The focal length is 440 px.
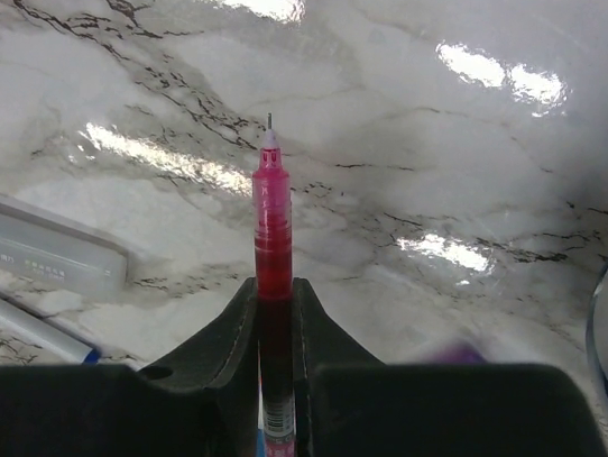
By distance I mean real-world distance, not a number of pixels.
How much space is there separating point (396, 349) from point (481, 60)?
11.1 cm

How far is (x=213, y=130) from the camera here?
154 mm

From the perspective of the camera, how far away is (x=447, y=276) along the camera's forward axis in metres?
0.16

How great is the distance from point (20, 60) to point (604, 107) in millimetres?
194

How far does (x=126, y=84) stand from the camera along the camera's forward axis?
0.15 metres

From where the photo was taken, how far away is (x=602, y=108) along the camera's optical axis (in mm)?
130

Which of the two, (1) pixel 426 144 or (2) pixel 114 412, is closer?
(2) pixel 114 412

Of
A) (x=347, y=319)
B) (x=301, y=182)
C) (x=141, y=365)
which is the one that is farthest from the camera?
(x=141, y=365)

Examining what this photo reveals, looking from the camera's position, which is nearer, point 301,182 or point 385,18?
point 385,18

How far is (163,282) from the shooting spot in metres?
0.19

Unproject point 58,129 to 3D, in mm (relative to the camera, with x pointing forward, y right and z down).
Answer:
(164, -93, -37)

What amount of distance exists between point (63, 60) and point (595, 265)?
198mm

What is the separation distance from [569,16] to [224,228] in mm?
129

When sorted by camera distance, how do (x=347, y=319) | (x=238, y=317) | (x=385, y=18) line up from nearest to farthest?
(x=238, y=317) < (x=385, y=18) < (x=347, y=319)

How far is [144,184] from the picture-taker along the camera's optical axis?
0.17 m

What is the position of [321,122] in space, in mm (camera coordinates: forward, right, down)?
(147, 6, -35)

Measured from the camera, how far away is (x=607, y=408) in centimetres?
11.2

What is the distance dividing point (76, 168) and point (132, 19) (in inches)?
2.45

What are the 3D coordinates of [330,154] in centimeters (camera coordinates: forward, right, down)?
(15.0, 0.9, -2.5)

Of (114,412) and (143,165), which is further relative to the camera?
(143,165)

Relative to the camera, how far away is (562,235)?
0.485 ft

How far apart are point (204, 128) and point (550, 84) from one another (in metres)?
0.11

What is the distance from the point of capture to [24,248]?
0.567ft
